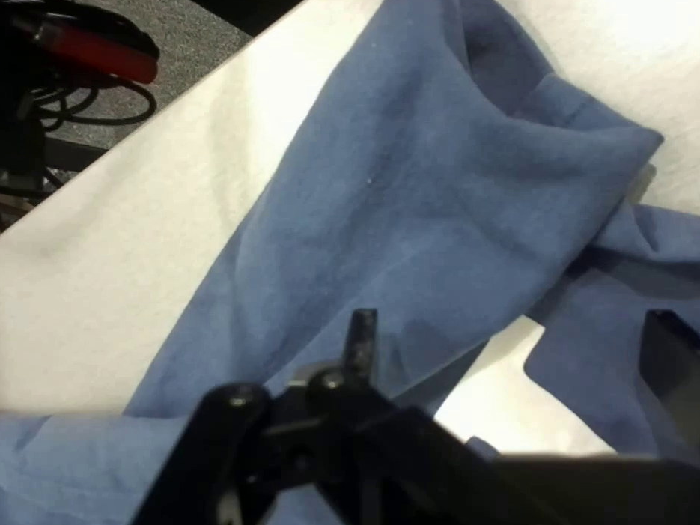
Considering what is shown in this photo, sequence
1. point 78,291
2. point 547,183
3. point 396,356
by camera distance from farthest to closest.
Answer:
1. point 78,291
2. point 396,356
3. point 547,183

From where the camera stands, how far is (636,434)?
0.17m

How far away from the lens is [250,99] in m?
0.24

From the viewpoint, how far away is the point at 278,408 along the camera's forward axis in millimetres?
118

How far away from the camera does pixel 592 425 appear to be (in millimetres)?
178

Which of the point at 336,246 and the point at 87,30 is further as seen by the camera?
the point at 87,30

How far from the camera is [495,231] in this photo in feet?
0.58

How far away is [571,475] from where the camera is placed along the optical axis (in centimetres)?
8.9

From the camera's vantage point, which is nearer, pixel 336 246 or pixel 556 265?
pixel 556 265

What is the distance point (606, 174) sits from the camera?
154 mm

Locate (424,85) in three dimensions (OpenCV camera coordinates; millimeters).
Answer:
(24, -57, 175)

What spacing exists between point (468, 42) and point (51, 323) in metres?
0.25

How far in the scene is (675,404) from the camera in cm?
13.3

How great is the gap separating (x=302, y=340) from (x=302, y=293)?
19mm

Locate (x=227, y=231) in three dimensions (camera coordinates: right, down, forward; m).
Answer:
(-0.053, -0.014, 0.249)

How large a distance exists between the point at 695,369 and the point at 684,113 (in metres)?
0.09

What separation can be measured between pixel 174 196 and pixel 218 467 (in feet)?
0.62

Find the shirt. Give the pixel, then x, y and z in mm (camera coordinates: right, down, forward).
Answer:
(407, 177), at (20, -29, 186)
